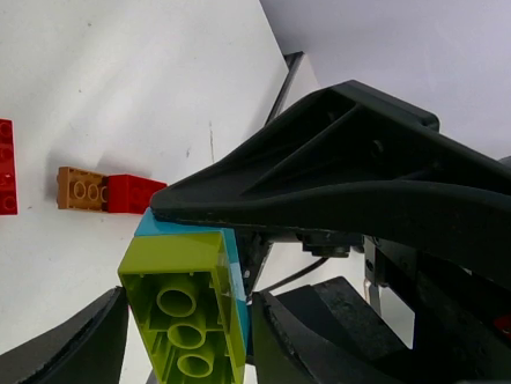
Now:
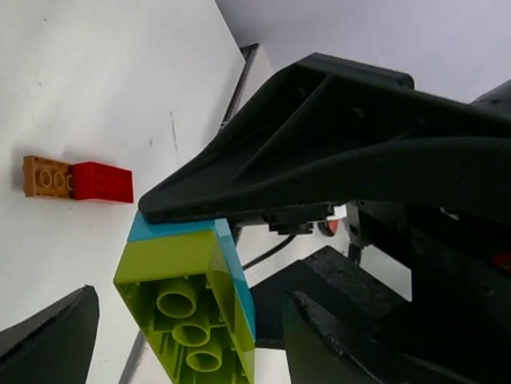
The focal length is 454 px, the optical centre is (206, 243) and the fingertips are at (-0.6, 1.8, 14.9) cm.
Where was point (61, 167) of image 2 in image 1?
[96, 178]
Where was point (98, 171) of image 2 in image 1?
[133, 184]
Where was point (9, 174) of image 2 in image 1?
[43, 184]
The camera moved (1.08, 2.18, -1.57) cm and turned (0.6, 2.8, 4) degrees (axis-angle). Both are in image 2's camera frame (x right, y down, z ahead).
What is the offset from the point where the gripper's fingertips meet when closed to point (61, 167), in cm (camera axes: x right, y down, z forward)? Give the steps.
Same point in image 1: (96, 178)
Lens distortion: small
Without the rotation = (96, 178) rotated by (-0.6, -2.8, -4) degrees = (68, 191)
Parallax in y = 191 - 167 = 24 px
Pixels from centre = 191 - 243 = -52 px
Depth = (focal length * move down - pixels from centre * move ahead) / parallax = (454 * 2.18 - (-52) * (-1.57)) / 24 = (989.72 - 81.64) / 24 = 908.08 / 24 = 37.8 cm
Right of the camera = (x - centre x) * depth / focal length = (61 - 206) * 37.8 / 454 = -12.1 cm
Down from the camera = (y - centre y) * depth / focal length = (167 - 243) * 37.8 / 454 = -6.3 cm
From the fingertips = (right, down, depth) - fingertips = (-12.1, -6.3, 37.8) - (-0.6, 1.8, 14.9) = (-11.5, -8.1, 22.9) cm
Would closing now pinch that exact spot? no
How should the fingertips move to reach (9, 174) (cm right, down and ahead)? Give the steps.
Same point in image 1: (43, 184)
Lens distortion: small
Without the rotation = (43, 184) rotated by (-0.6, -2.8, -4) degrees = (14, 200)
Parallax in y = 200 - 174 = 26 px
Pixels from centre = 200 - 243 = -43 px
Depth = (focal length * move down - pixels from centre * move ahead) / parallax = (454 * 2.18 - (-43) * (-1.57)) / 26 = (989.72 - 67.51) / 26 = 922.21 / 26 = 35.5 cm
Right of the camera = (x - centre x) * depth / focal length = (9 - 206) * 35.5 / 454 = -15.4 cm
Down from the camera = (y - centre y) * depth / focal length = (174 - 243) * 35.5 / 454 = -5.4 cm
From the fingertips = (right, down, depth) - fingertips = (-15.4, -5.4, 35.5) - (-0.6, 1.8, 14.9) = (-14.8, -7.2, 20.6) cm
Would closing now pinch that exact spot? no
